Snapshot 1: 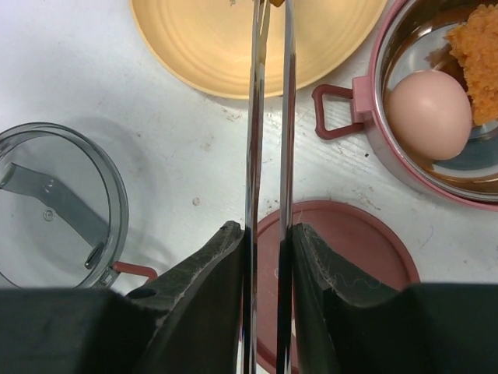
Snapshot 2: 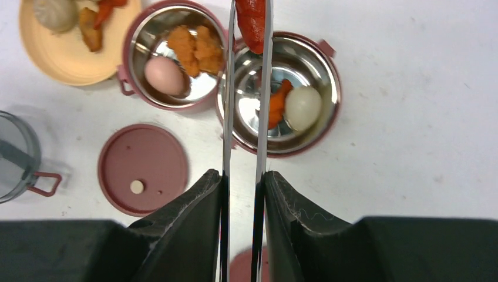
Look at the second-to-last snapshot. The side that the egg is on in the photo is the right.
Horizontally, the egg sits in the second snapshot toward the left.
